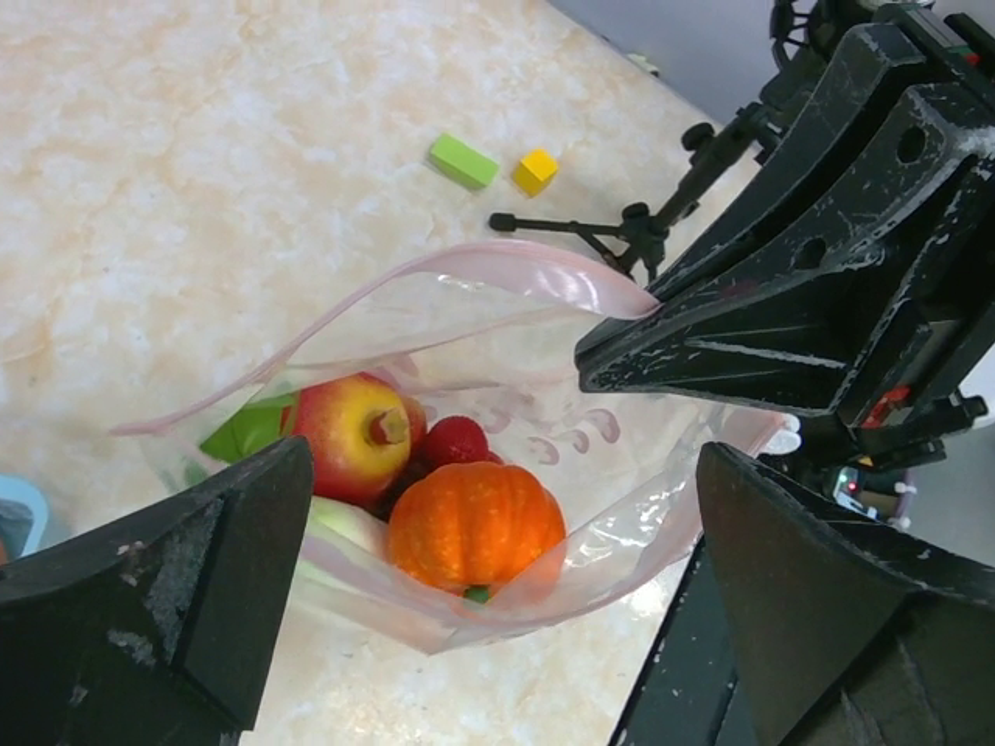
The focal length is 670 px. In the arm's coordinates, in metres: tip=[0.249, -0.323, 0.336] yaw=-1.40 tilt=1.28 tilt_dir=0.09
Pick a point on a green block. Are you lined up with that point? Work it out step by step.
Green block: pixel (467, 167)
Where the gripper would land if it went straight down: (408, 552)
Offset right in the image ≈ 0.049 m
Offset up in the image ≈ 0.327 m
Image right, in the arm's axes = (cos(yaw), sin(yaw)) = (cos(-1.40), sin(-1.40)) = (0.170, -0.985)
Image up, in the arm's axes = (-sin(yaw), cos(yaw)) = (0.985, 0.170)
Move = offset right × image right + offset up × image up = 0.049 × (0.170, -0.985) + 0.327 × (0.985, 0.170) = (0.330, 0.007) m
New position = tip + move = (0.249, -0.323) + (0.330, 0.007) = (0.579, -0.316) m
Length of the move = √(0.330² + 0.007²) = 0.330 m
Lined up (within 0.02 m)? 0.330 ≥ 0.02, so no
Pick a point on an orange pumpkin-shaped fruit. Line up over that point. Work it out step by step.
Orange pumpkin-shaped fruit: pixel (476, 524)
Where the gripper would land if it went straight down: (408, 552)
Offset right in the image ≈ 0.025 m
Offset up in the image ≈ 0.010 m
Image right, in the arm's axes = (cos(yaw), sin(yaw)) = (cos(-1.40), sin(-1.40)) = (0.170, -0.985)
Image up, in the arm's axes = (-sin(yaw), cos(yaw)) = (0.985, 0.170)
Move = offset right × image right + offset up × image up = 0.025 × (0.170, -0.985) + 0.010 × (0.985, 0.170) = (0.014, -0.023) m
New position = tip + move = (0.249, -0.323) + (0.014, -0.023) = (0.263, -0.346) m
Length of the move = √(0.014² + (-0.023)²) = 0.027 m
Lined up already (within 0.02 m)? 0.027 ≥ 0.02, so no
